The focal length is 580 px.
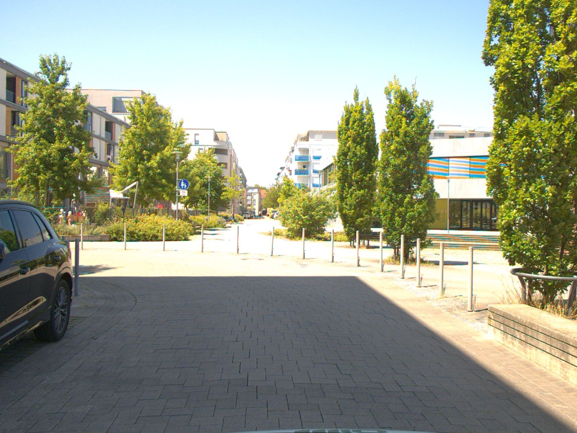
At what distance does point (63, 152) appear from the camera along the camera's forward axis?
30.3m

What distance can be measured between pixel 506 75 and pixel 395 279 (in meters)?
5.91

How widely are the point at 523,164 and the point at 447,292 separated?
3.20 m

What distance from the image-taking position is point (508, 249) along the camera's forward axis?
889 centimetres

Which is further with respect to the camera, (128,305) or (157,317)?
(128,305)

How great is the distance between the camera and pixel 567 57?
8118 millimetres

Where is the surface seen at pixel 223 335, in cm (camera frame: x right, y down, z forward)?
(-79, 138, 716)

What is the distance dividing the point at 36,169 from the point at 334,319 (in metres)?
25.5

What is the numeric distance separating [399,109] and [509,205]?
30.6 feet

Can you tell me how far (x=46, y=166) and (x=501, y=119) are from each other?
86.6 ft

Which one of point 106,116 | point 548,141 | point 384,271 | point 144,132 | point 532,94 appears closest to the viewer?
point 548,141

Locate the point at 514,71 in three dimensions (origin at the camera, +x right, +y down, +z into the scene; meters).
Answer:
(3.45, -2.10, 8.75)

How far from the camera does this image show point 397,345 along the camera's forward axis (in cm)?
684

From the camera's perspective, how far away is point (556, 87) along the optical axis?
27.3ft

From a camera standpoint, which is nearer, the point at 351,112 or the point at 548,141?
the point at 548,141

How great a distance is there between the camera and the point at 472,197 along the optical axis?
53.6 metres

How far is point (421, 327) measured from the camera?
8.00m

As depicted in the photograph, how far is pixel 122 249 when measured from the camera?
910 inches

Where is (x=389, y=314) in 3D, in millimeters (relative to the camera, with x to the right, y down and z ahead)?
(1553, 1435, 8911)

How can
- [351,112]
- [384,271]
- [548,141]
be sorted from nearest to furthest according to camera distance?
1. [548,141]
2. [384,271]
3. [351,112]

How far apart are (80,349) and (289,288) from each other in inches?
212

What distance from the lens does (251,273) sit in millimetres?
14730
